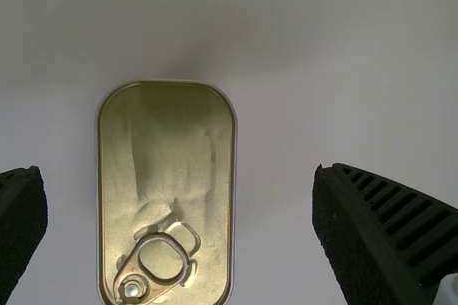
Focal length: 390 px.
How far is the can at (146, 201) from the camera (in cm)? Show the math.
Physical size ≈ 5.5 cm
Opposite edges: (98, 201), (233, 201)
Size in pixels = 233 - 98 = 135 px
Depth = focal length × physical size / size in pixels = 390 × 5.5 / 135 = 15.9 cm
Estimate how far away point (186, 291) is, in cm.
16.5
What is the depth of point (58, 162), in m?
0.20
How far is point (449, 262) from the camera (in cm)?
7.2
